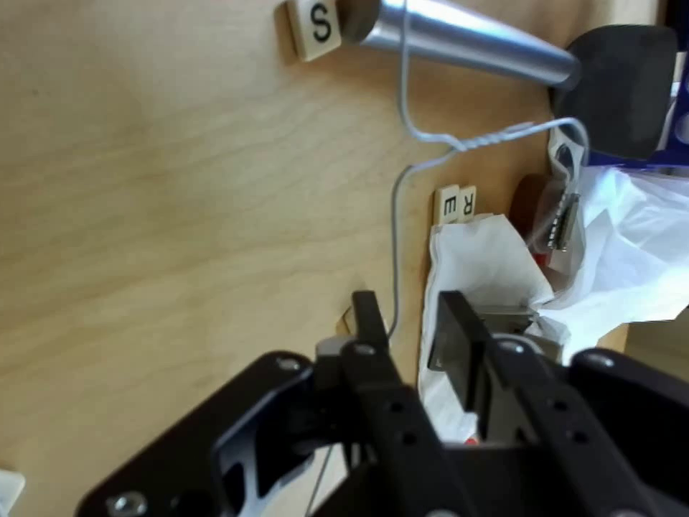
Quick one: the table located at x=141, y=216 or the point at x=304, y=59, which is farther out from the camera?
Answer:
The point at x=304, y=59.
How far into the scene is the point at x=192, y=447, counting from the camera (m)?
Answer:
Roughly 0.092 metres.
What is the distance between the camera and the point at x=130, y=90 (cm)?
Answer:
Roughly 13.4 centimetres.
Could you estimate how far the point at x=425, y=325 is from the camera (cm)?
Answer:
Roughly 28.5 centimetres.
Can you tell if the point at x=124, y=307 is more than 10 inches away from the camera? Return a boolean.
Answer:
False
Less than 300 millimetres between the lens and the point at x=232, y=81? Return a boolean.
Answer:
True
